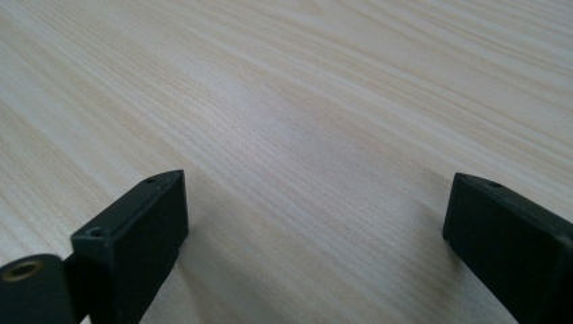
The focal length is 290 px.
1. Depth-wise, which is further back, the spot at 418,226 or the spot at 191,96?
the spot at 191,96
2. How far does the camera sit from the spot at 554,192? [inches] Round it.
approximately 4 in
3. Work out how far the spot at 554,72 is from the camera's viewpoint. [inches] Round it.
approximately 5 in
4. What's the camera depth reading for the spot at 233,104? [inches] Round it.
approximately 5 in
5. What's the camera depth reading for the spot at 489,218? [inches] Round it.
approximately 3 in
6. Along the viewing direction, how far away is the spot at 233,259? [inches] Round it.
approximately 4 in
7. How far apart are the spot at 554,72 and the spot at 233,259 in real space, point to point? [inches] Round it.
approximately 6 in
